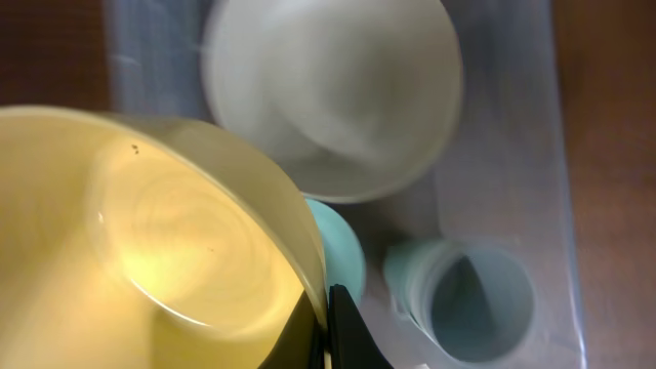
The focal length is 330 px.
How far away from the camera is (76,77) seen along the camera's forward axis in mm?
303

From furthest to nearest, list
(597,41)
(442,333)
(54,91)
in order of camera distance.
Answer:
1. (597,41)
2. (54,91)
3. (442,333)

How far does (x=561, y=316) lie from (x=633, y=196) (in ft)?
0.56

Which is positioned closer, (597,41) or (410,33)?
(410,33)

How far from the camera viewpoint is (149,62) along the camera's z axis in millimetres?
313

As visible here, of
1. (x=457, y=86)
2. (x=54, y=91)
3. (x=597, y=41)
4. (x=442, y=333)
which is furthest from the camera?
(x=597, y=41)

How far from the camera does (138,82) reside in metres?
0.31

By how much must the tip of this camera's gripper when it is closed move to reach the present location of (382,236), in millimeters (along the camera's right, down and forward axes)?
(56, 18, 246)

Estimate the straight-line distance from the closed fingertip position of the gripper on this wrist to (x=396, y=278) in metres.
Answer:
0.20

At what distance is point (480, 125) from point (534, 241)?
143mm

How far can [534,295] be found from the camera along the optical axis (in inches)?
8.48

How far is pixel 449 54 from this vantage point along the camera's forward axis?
0.904 ft

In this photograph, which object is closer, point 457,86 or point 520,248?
point 457,86

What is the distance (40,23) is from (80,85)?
0.07 m

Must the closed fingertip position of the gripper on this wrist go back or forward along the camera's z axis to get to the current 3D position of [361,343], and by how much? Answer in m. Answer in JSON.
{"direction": "back", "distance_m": 0.033}

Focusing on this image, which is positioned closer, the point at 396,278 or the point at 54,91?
the point at 396,278

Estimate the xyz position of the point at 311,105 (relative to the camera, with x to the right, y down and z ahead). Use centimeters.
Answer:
(-1.7, -7.5, 31.0)

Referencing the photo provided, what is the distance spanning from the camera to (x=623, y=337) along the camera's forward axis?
381 millimetres

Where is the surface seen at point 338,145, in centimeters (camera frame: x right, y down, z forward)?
(0.9, -3.8, 31.4)

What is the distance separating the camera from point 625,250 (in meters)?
0.39

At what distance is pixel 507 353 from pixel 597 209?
0.27 metres

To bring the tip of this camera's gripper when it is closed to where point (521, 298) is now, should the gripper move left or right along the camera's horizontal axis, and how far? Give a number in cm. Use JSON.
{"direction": "right", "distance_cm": 13.0}

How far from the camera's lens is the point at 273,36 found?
0.29m

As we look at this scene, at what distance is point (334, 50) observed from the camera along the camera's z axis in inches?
12.15

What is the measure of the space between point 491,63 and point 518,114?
6.5cm

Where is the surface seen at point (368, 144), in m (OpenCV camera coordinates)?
(0.037, -0.039, 0.313)

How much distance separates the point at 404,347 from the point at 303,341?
319 millimetres
